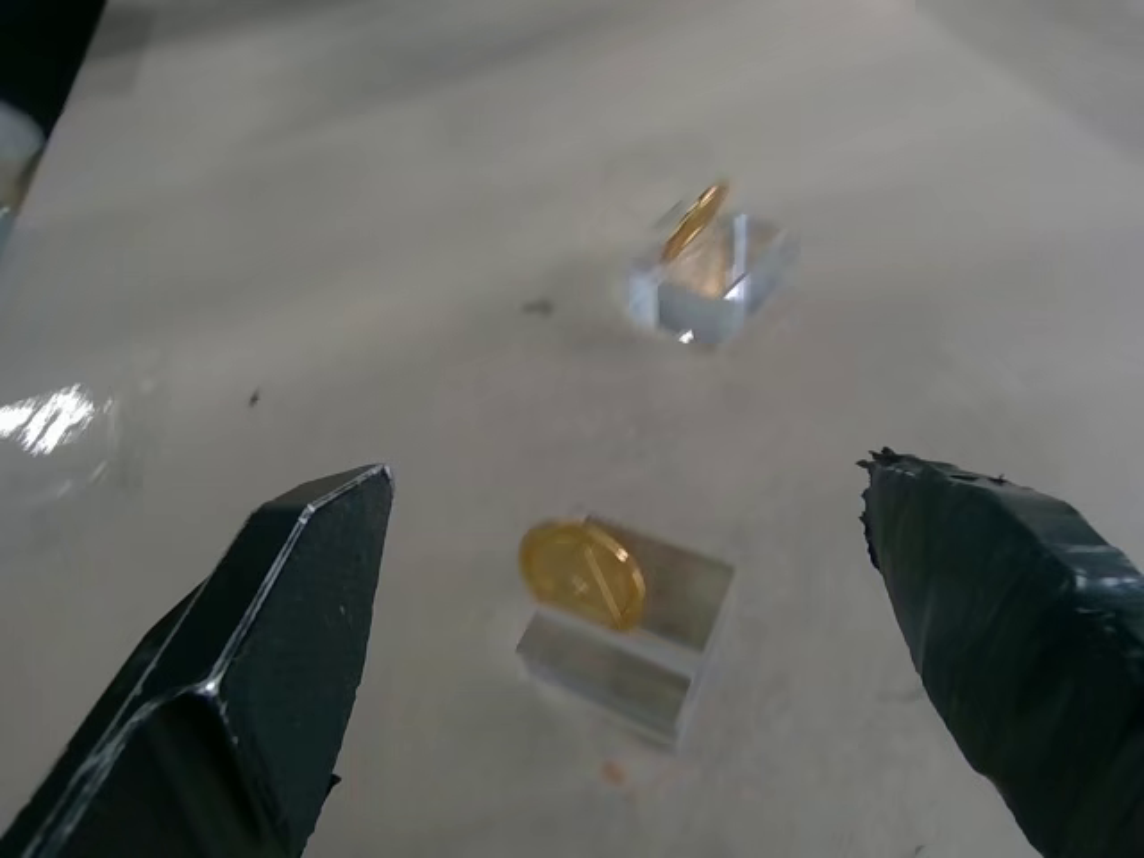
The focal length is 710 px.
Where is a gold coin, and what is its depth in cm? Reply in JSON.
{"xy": [578, 571], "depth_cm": 12.7}
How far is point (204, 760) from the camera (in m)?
0.060
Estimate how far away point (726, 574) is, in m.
0.141
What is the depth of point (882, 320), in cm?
17.8
